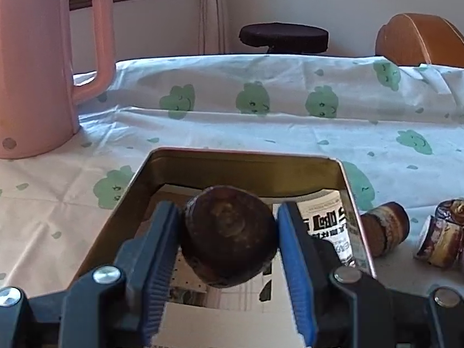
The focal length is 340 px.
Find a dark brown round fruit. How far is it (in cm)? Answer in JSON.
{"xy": [229, 240], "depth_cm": 10.8}
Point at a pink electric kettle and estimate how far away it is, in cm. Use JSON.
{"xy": [17, 36], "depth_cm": 29.2}
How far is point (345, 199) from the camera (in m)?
0.214
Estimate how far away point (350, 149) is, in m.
0.350
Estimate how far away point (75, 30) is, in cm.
126.1
